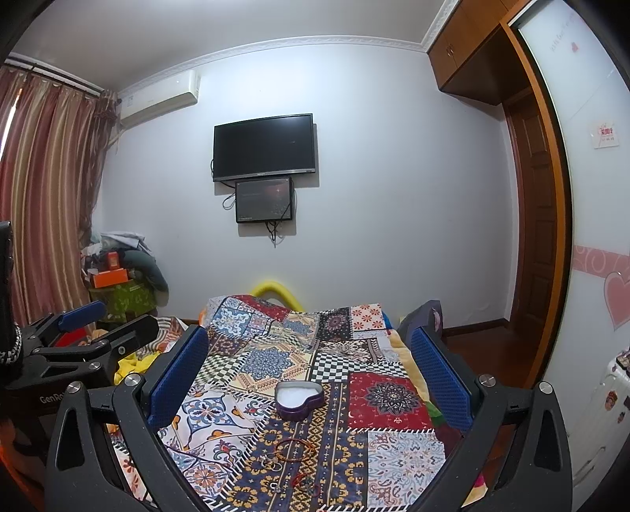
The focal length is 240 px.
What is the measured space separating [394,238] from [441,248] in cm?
38.7

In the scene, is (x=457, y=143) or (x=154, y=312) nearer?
(x=457, y=143)

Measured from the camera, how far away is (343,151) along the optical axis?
5.100 feet

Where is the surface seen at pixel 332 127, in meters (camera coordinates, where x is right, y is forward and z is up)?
(0.179, 1.532, 0.937)

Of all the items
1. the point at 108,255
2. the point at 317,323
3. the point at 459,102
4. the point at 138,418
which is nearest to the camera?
the point at 138,418

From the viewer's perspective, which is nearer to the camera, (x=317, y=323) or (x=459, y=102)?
(x=317, y=323)

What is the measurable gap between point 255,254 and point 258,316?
0.87 metres

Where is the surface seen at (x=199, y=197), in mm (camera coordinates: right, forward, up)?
(-809, 1664, 475)

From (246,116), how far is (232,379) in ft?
5.69

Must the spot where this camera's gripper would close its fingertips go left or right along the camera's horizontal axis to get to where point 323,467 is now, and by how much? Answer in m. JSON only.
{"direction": "right", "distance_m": 0.024}

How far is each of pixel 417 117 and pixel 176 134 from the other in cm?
190.7

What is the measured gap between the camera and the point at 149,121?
1.59m

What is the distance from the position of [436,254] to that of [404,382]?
138.6 cm

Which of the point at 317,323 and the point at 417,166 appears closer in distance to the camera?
the point at 317,323

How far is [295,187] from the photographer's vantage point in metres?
1.61

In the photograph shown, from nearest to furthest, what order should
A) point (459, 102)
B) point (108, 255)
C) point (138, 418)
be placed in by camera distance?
point (138, 418)
point (108, 255)
point (459, 102)

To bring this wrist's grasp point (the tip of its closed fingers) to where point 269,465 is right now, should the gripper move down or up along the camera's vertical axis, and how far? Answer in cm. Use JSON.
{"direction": "down", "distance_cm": 26.7}

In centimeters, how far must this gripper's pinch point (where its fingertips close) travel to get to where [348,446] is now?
31.0

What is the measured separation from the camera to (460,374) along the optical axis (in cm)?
7.5

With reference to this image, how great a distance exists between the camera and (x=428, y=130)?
58.29 inches

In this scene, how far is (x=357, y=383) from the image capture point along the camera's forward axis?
0.48m

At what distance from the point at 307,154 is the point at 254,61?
103.3cm

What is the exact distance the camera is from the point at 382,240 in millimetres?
1632

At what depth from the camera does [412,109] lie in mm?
1462

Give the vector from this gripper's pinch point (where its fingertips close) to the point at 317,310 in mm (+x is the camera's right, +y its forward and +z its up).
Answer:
(72, 1607, -320)

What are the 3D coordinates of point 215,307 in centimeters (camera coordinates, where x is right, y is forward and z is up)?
(-36.7, 92.4, -18.8)

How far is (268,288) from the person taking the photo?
1700 millimetres
